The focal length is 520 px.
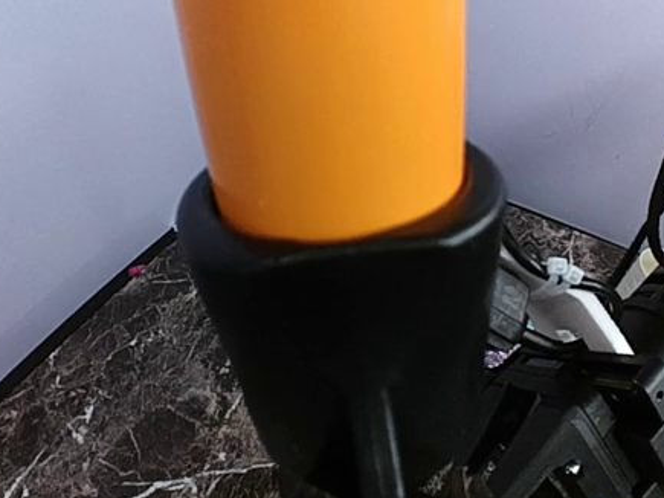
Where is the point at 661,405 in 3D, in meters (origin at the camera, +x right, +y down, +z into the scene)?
(0.105, 0.052, 0.140)

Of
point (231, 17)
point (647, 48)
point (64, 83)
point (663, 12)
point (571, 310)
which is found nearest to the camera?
point (231, 17)

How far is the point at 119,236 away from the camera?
1.988 ft

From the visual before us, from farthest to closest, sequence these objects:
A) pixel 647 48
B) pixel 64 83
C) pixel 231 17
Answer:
pixel 647 48, pixel 64 83, pixel 231 17

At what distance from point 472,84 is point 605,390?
0.700 meters

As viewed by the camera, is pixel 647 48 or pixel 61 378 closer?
pixel 61 378

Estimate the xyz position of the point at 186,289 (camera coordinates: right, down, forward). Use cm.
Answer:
(-17.0, 4.8, 59.9)

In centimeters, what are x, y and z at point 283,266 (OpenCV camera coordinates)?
(-0.5, 0.2, 5.3)

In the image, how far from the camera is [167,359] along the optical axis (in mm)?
524

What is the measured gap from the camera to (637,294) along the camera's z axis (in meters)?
0.207

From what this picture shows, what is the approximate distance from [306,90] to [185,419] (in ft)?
1.592

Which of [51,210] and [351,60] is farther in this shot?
[51,210]

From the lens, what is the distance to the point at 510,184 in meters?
0.840

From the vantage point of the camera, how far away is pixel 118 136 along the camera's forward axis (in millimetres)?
544

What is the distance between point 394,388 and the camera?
0.059m

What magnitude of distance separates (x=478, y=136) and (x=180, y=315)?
546mm

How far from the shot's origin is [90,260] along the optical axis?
0.572m

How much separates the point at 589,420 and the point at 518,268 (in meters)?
0.059

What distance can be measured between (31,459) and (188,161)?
1.379ft

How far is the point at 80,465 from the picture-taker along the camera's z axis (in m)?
0.423

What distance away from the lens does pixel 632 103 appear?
0.658m

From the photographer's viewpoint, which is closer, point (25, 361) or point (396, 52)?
point (396, 52)

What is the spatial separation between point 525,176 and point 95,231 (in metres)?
0.653
